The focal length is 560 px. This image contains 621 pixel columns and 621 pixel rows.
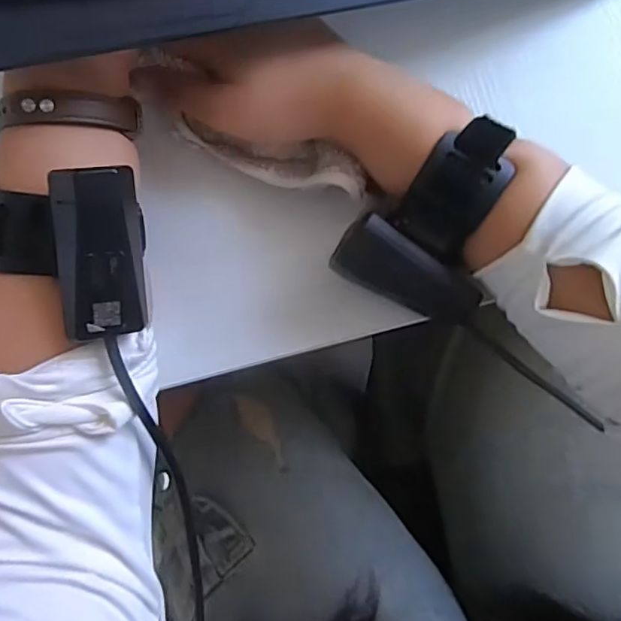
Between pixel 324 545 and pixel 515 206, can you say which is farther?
pixel 324 545

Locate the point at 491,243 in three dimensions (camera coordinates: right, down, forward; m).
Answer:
(0.082, -0.032, 0.259)

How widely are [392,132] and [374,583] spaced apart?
0.338 m

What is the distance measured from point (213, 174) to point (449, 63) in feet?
1.042

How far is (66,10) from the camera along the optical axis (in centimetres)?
20.2

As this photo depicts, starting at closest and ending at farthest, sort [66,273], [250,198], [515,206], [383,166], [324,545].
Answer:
[66,273]
[515,206]
[383,166]
[250,198]
[324,545]

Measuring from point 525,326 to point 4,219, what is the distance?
24.1 cm

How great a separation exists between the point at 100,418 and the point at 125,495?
0.039 meters

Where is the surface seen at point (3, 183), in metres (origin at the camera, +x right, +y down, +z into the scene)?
(-0.137, -0.057, 0.238)

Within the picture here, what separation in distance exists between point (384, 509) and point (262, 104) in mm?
376

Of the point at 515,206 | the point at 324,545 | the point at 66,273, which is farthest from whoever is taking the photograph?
the point at 324,545

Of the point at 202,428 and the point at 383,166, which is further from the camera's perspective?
the point at 202,428

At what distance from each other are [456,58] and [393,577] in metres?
0.453

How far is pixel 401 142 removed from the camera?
260 millimetres

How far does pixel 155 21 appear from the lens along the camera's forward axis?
0.219 meters

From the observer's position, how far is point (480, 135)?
0.839 ft

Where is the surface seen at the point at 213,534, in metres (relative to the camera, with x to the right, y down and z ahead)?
(-0.075, 0.167, 0.456)

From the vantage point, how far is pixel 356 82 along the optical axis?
0.259m

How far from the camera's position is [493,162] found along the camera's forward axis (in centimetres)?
24.8

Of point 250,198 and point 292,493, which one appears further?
point 292,493

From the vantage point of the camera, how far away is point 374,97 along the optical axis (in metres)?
0.258

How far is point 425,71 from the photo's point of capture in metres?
0.518

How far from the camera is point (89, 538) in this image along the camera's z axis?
0.795 feet
